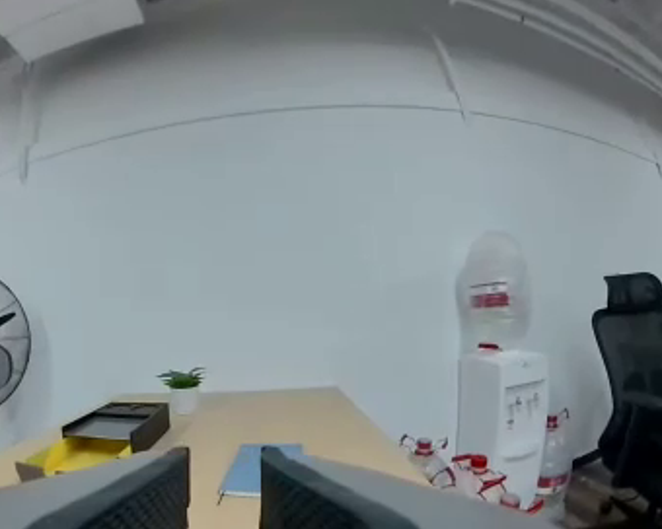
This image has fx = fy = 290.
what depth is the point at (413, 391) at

1314 millimeters

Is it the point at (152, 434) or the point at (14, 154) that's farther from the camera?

The point at (14, 154)

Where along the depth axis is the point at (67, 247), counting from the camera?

1096 millimeters

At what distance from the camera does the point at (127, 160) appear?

1251 millimeters

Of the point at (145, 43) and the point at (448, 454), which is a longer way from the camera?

The point at (145, 43)

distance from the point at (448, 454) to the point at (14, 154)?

2807 millimeters

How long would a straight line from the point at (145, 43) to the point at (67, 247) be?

1410 millimeters

